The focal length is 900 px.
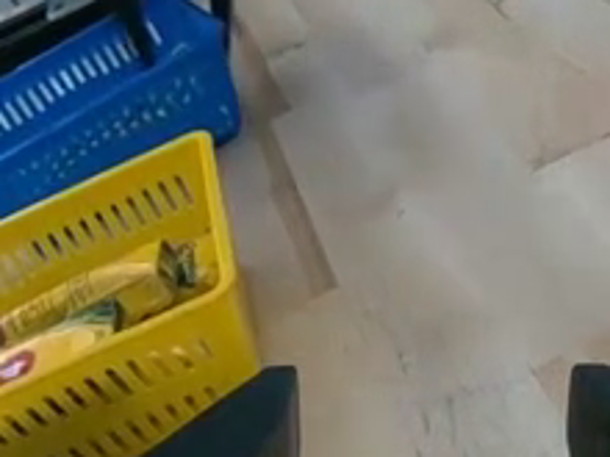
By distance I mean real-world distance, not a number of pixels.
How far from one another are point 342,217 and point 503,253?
3.20 inches

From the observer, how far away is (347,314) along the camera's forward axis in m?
0.325

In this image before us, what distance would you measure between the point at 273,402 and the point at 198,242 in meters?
0.263

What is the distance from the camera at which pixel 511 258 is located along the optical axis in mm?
313

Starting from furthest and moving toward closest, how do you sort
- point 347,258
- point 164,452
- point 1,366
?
point 347,258 → point 1,366 → point 164,452

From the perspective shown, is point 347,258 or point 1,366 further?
point 347,258

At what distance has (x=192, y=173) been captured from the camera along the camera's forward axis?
358 millimetres

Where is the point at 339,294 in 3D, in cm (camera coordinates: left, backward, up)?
(-1.3, -33.6, -2.5)

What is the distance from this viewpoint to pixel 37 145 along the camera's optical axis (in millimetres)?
419

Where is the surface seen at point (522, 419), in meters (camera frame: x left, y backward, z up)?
(-0.063, -0.256, -0.056)

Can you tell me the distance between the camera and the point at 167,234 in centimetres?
36.7

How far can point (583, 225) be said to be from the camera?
31.0cm

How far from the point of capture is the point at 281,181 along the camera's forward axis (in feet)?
1.372

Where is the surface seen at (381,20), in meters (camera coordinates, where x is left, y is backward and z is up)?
(-0.044, -0.513, 0.119)

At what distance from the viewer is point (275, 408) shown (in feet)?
0.298

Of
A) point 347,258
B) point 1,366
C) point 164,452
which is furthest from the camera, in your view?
point 347,258

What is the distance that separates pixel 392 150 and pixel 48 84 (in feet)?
0.707

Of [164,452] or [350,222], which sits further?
[350,222]

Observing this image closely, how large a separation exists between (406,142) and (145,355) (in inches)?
6.79

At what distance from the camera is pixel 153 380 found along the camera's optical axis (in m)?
0.285

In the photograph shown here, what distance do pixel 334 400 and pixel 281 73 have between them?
263 millimetres

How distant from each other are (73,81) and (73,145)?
0.324 feet

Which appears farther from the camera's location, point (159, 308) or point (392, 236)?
point (392, 236)
